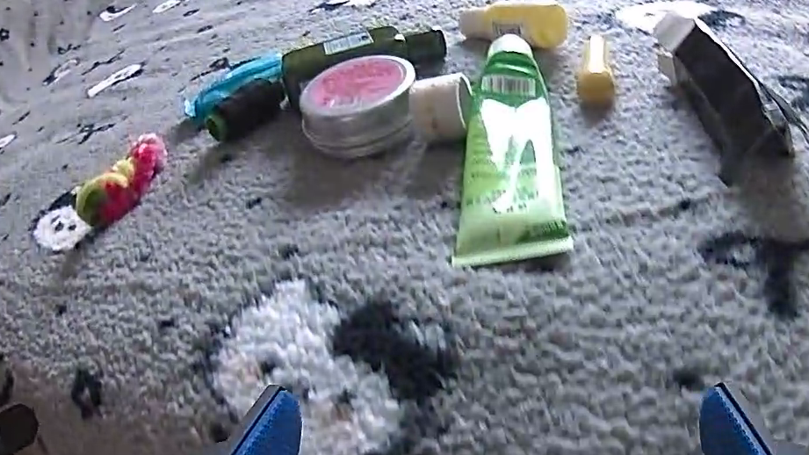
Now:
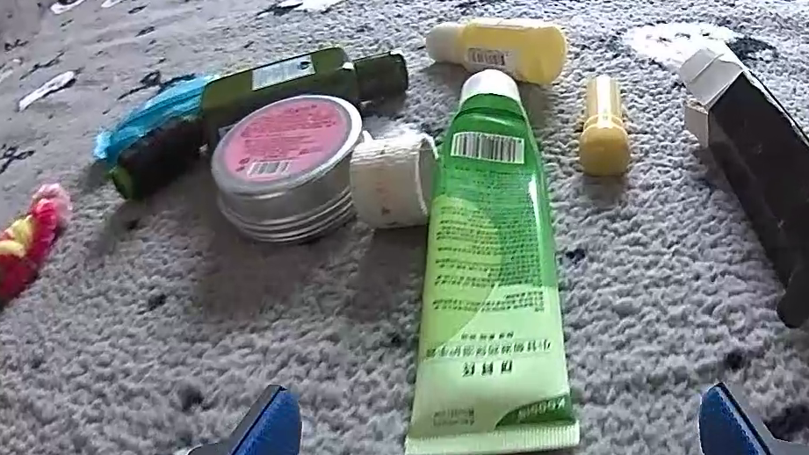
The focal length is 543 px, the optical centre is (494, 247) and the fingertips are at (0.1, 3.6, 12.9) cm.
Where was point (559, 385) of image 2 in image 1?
[558, 214]
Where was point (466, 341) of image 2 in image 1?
[494, 194]
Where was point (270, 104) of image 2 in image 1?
[341, 63]
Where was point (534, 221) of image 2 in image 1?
[542, 129]
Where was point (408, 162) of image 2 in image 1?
[451, 91]
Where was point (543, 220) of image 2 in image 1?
[549, 129]
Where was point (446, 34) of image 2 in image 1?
[474, 15]
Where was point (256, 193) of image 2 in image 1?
[338, 117]
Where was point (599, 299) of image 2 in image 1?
[589, 174]
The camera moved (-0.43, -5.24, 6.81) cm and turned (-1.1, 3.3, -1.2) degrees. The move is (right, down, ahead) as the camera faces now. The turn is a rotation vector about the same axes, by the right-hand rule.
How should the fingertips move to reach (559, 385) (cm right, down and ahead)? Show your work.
Same point in image 1: (558, 214)
Lens distortion: small
Without the rotation = (558, 214) rotated by (1.1, -3.3, 1.2) degrees = (527, 205)
Parallax in y = 205 - 385 = -180 px
Pixels from centre = 205 - 247 = -42 px
Depth = (focal length * move down - pixels from centre * move ahead) / parallax = (543 * (-5.24) - (-42) * 6.81) / (-180) = (-2845.32 - (-286.02)) / (-180) = -2559.3 / (-180) = 14.2 cm
Right of the camera = (x - centre x) * depth / focal length = (559 - 494) * 14.2 / 543 = 1.7 cm
Down from the camera = (y - centre y) * depth / focal length = (385 - 247) * 14.2 / 543 = 3.6 cm
From the fingertips = (right, down, depth) - fingertips = (1.7, 3.6, 14.2) - (0.1, 3.6, 12.9) = (1.6, 0.0, 1.3) cm
Between the fingers? maybe
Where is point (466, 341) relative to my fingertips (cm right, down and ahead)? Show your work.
Same point in image 1: (494, 194)
Lens distortion: small
Without the rotation = (494, 194) rotated by (1.1, -3.3, 1.2) degrees = (464, 183)
Parallax in y = 183 - 341 = -158 px
Pixels from centre = 183 - 247 = -64 px
Depth = (focal length * move down - pixels from centre * move ahead) / parallax = (543 * (-5.24) - (-64) * 6.81) / (-158) = (-2845.32 - (-435.84)) / (-158) = -2409.48 / (-158) = 15.2 cm
Right of the camera = (x - centre x) * depth / focal length = (466 - 494) * 15.2 / 543 = -0.8 cm
Down from the camera = (y - centre y) * depth / focal length = (341 - 247) * 15.2 / 543 = 2.6 cm
From the fingertips = (right, down, depth) - fingertips = (-0.8, 2.6, 15.2) - (0.1, 3.6, 12.9) = (-0.9, -1.0, 2.3) cm
Between the fingers? no
